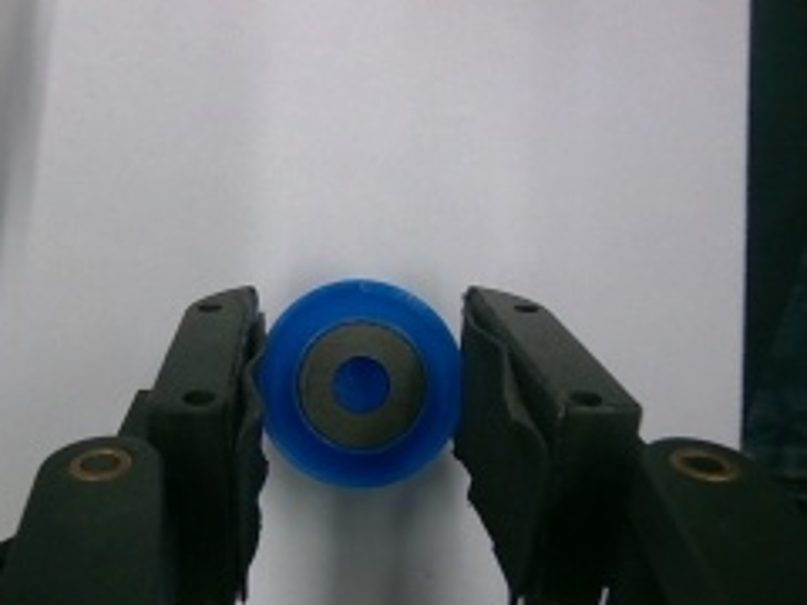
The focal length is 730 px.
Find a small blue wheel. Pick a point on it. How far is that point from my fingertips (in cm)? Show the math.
Where the fingertips would meet: at (379, 421), depth: about 11.2 cm
Small blue wheel: at (358, 374), depth: about 9.5 cm
Ahead = object depth - fingertip depth = 9.5 - 11.2 = -1.7 cm
Right of the fingertips: about -0.4 cm
Down from the fingertips: about -0.7 cm
Distance = sqrt(ahead^2 + right^2 + down^2) = sqrt((-1.7)^2 + (-0.4)^2 + (-0.7)^2) = 1.9 cm
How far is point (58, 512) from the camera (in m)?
0.065
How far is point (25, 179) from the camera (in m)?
0.119
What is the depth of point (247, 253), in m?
0.118
